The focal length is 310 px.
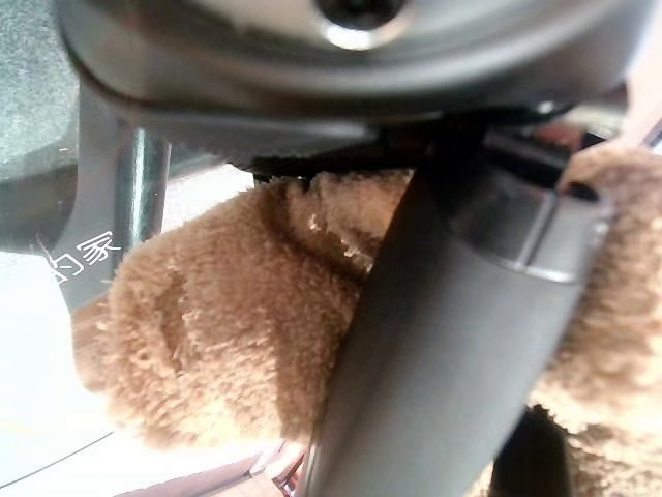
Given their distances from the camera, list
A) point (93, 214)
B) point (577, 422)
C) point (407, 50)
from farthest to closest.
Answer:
point (93, 214)
point (577, 422)
point (407, 50)

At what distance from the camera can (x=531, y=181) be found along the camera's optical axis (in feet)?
0.16

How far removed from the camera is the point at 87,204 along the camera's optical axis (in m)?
0.24

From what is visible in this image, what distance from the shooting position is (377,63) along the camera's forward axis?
46 mm

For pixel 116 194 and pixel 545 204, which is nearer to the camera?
pixel 545 204

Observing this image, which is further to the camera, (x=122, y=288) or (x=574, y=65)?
(x=122, y=288)

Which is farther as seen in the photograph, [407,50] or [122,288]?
[122,288]

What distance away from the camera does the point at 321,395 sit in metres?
0.07

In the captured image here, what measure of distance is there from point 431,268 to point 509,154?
2.2cm

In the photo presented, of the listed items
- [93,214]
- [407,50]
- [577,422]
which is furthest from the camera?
[93,214]

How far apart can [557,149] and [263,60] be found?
49 mm

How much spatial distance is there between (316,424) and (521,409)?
4.2 cm

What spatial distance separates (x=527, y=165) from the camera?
0.164 feet

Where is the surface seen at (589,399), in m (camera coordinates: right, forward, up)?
(0.048, 0.061, -0.027)

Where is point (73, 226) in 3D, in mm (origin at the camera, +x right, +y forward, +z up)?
(-212, 243, 27)

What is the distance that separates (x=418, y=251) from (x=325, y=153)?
0.03 metres

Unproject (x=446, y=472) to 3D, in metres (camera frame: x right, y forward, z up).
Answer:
(0.019, 0.061, -0.041)

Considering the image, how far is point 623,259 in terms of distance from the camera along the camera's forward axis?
0.06 m

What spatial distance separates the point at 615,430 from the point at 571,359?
0.059 feet

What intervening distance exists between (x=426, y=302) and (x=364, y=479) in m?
0.04

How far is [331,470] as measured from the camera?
6.7 centimetres

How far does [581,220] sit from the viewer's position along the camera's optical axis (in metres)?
0.05

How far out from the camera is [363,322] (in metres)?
0.06
